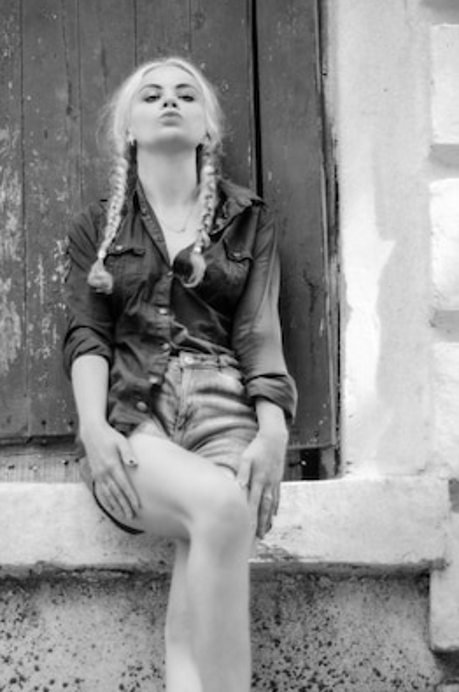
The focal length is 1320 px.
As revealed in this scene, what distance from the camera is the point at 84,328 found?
3.63 meters

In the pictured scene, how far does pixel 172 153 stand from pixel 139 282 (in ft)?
1.41

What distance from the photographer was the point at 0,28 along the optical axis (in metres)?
4.20

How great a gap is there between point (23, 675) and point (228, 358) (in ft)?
3.44

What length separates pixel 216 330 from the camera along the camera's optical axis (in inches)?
145

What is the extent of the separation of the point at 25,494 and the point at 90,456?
0.30 meters

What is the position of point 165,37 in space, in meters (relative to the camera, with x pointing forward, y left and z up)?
(4.20, 0.20, 0.97)

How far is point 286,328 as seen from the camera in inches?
159

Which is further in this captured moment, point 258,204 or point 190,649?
point 258,204

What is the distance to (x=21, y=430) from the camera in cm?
400

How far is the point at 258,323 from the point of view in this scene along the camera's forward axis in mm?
3660

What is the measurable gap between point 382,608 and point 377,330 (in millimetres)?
821

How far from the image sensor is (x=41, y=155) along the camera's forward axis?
4121mm

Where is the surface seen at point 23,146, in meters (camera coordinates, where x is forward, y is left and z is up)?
(4.13, 0.64, 0.62)

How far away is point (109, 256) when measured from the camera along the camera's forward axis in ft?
12.1

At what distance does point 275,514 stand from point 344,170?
1130 mm

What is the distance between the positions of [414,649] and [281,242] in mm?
1287

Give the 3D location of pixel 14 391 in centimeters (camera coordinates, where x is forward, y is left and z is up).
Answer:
(402, 66, -14)

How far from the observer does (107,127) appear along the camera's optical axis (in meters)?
4.13

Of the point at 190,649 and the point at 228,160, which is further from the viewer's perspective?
the point at 228,160
